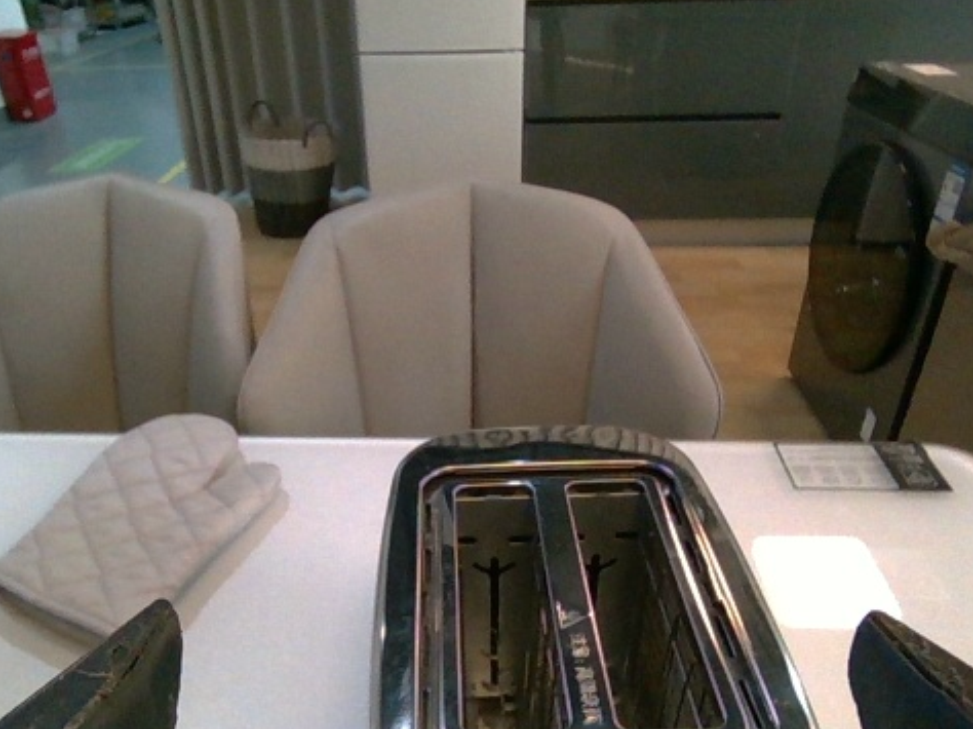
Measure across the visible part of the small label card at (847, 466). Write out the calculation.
Actual span: about 13.4 cm
Endpoints: (785, 466), (932, 466)
Span in the image = 932 - 785 = 147 px
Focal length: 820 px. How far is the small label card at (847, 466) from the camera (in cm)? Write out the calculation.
Distance from the camera = focal length * actual span / span in the image = 820 * 13.4 / 147 = 74.7 cm
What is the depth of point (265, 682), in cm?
54.6
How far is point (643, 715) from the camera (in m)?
0.42
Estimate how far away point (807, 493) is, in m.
0.71
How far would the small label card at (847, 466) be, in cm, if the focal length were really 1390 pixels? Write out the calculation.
Distance from the camera = focal length * actual span / span in the image = 1390 * 13.4 / 147 = 126.7 cm
